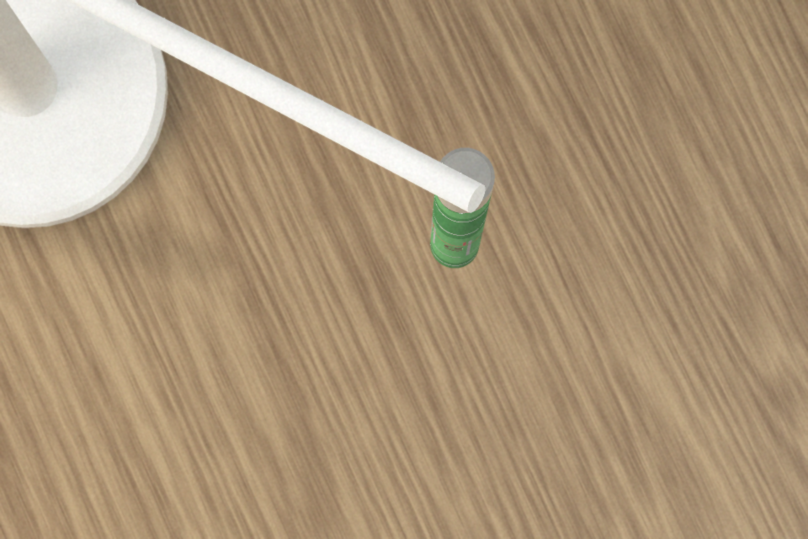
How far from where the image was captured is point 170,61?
2.932 ft

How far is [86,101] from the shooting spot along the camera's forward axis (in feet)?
2.879

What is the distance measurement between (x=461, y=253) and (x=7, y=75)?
232 mm

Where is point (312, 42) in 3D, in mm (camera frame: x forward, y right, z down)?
(895, -35, -87)

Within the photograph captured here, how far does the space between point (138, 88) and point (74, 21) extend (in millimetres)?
36

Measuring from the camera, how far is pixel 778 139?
0.890 m

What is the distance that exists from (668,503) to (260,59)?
0.228 m

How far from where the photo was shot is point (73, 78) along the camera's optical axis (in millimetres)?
879

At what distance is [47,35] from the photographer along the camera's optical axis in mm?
881

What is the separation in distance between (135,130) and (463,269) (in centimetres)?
13.3

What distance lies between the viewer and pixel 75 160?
2.869 feet

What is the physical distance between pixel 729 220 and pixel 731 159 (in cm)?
2.3

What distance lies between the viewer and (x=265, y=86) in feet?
1.850

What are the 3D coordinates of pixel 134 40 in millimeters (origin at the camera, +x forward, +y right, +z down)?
(881, -101, -86)

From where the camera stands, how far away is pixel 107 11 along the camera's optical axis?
1.910 ft

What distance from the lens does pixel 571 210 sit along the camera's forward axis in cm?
88.6

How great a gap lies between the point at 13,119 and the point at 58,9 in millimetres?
45

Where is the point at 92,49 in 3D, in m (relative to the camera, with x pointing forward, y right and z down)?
(0.880, -0.117, -0.083)
